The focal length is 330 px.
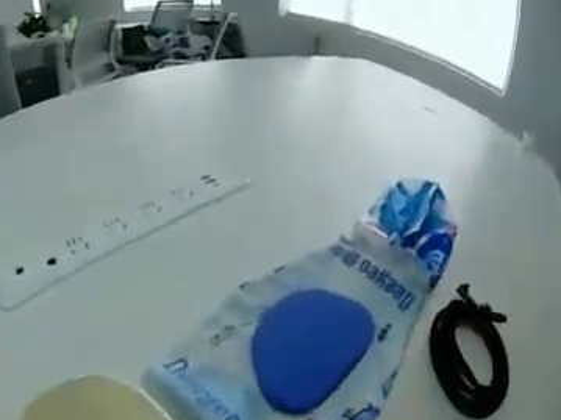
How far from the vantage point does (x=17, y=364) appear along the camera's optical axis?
17.4 cm

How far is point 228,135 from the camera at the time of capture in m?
0.46

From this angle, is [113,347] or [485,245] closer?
[113,347]

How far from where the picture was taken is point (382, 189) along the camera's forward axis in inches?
15.31

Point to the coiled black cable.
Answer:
(469, 353)

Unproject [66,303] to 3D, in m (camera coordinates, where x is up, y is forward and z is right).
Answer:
(-0.073, 0.224, -0.176)

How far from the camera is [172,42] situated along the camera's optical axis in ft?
7.22

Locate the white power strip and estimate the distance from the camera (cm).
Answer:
(122,236), 28.8 cm

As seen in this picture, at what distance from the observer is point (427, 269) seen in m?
0.28

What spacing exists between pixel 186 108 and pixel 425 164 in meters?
0.39

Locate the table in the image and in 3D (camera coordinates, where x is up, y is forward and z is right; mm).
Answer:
(369, 139), at (110, 489, 138)

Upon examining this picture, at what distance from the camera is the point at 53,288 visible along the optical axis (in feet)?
0.77

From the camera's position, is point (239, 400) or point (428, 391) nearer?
point (239, 400)

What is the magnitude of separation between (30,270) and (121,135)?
26.6cm

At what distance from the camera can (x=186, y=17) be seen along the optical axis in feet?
7.39

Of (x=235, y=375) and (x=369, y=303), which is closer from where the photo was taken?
(x=235, y=375)

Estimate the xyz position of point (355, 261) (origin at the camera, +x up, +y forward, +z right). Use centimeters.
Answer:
(-4.3, 28.6, 6.7)

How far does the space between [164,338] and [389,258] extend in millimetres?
204

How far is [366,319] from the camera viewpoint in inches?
9.11

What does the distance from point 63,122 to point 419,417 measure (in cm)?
66.3
